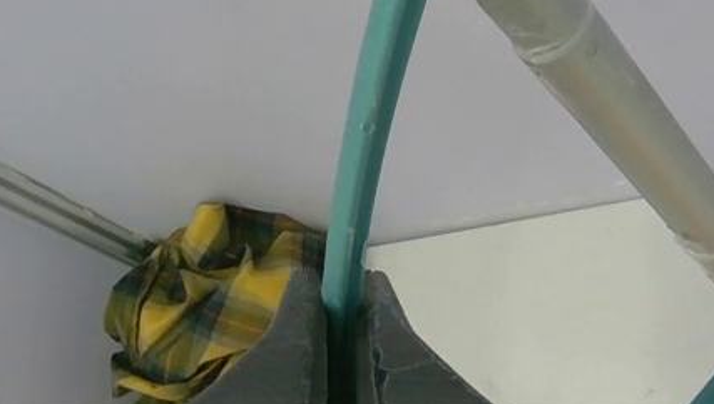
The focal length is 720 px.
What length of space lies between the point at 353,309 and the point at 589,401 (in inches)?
18.15

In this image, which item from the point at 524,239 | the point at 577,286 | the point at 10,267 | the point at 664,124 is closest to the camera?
the point at 664,124

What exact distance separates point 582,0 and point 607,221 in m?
0.433

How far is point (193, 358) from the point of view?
0.697 metres

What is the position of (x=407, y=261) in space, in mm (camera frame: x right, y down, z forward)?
(49, 58, 714)

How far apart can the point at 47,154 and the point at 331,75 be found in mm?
359

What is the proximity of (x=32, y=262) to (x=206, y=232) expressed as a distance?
0.222 m

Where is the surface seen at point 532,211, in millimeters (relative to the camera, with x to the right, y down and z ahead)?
(153, 8, 633)

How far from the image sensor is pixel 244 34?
0.504 meters

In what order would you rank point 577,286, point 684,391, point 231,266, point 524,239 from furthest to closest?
point 231,266, point 524,239, point 577,286, point 684,391

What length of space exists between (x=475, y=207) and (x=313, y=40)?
0.237 m

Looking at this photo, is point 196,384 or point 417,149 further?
point 196,384

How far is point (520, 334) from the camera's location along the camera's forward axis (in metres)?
0.590

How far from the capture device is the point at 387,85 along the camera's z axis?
0.108 meters

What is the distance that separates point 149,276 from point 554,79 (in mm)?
658

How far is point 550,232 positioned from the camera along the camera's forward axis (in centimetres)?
61.7

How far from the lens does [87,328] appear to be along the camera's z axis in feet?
2.735

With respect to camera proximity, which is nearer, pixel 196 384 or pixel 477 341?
pixel 477 341

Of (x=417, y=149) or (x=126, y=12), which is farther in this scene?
(x=417, y=149)

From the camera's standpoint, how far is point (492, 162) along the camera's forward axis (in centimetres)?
58.4

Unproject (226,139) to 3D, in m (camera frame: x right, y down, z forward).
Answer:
(-0.115, -0.055, 0.637)

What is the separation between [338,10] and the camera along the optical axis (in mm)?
465

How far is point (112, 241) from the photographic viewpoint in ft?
2.812
